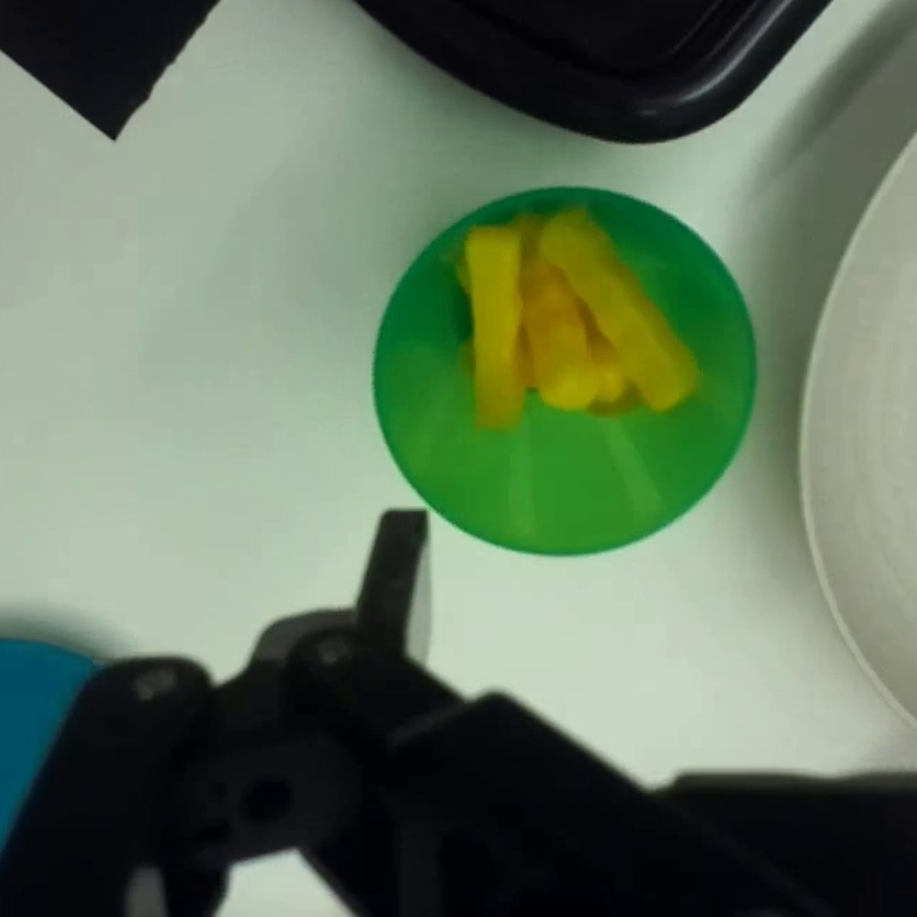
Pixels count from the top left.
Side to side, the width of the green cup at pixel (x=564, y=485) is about 8.2 centimeters.
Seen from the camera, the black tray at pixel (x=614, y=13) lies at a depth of 26.0 centimeters.
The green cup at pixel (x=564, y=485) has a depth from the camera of 24.3 centimeters.
